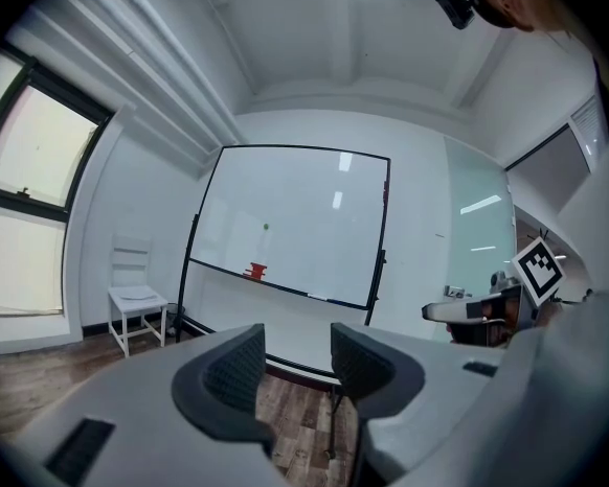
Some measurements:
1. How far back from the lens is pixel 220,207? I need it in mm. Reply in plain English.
Relative to the camera, pixel 220,207 sits at a depth of 994 mm.
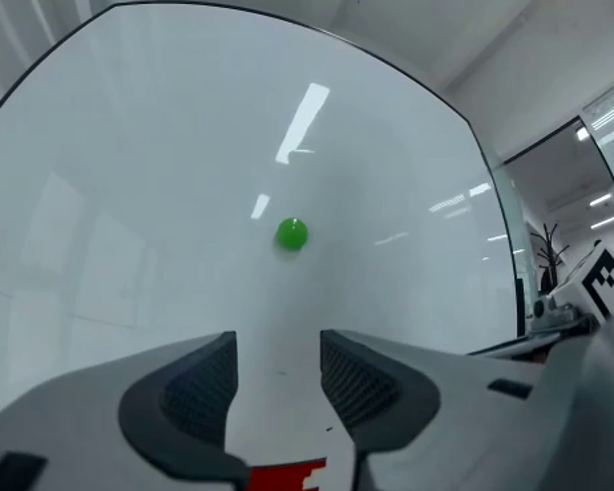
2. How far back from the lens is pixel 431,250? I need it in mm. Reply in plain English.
Relative to the camera, pixel 431,250 sits at a depth of 273 mm.
